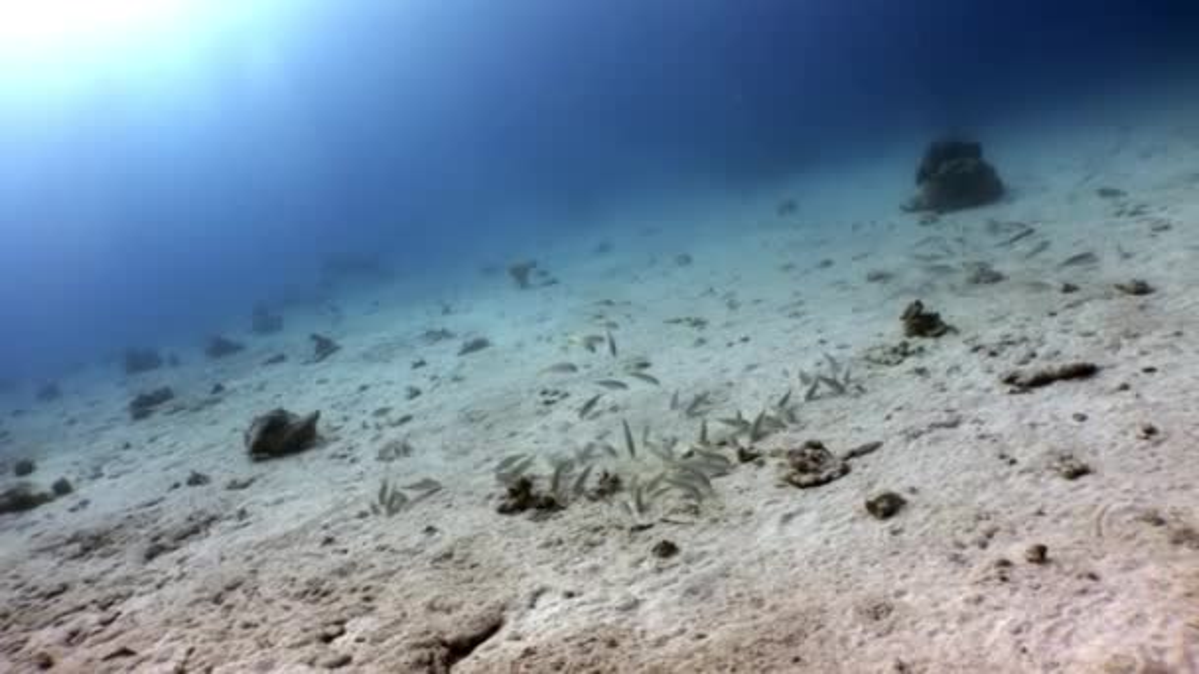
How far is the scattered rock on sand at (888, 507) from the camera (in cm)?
447.3
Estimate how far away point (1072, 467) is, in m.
4.43
